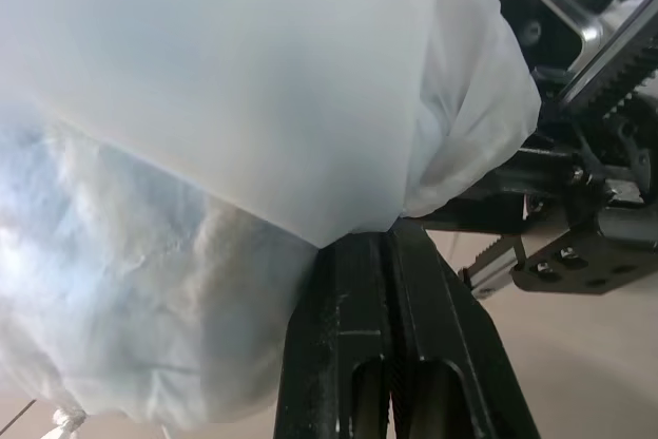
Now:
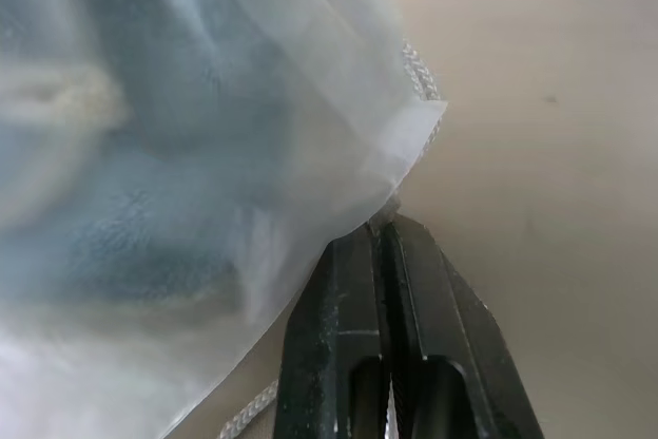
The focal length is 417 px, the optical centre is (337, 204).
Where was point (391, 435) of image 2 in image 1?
out of view
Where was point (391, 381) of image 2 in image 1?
on the gripper
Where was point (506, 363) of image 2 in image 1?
on the gripper
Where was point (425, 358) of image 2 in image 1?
on the gripper
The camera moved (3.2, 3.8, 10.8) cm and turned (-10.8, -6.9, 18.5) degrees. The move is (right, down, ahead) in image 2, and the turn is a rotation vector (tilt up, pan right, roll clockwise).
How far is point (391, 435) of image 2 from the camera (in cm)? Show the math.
In image 1: out of view, so can't triangulate
Depth by eye: about 6.8 cm
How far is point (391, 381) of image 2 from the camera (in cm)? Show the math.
In image 1: it moves with the camera, so can't triangulate
Depth by eye: about 6.2 cm
